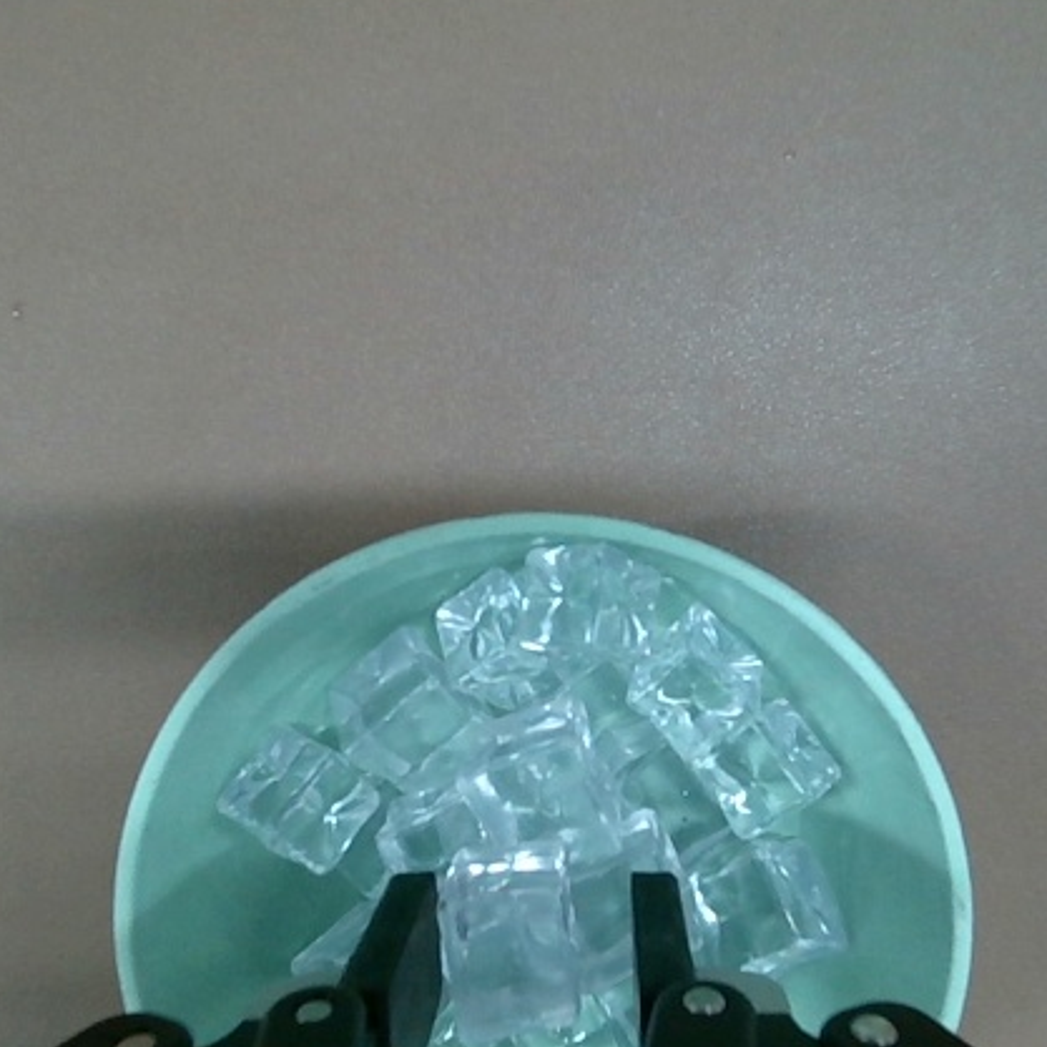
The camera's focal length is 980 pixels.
If the camera swivels sideways, in which direction, right or left, does the ice cube at 297,794 get centred before it is lost?
left
Suppose a toy car drives from the green bowl at 214,915 straight to the photo's right side. Does it have to cross the middle of the photo?
yes
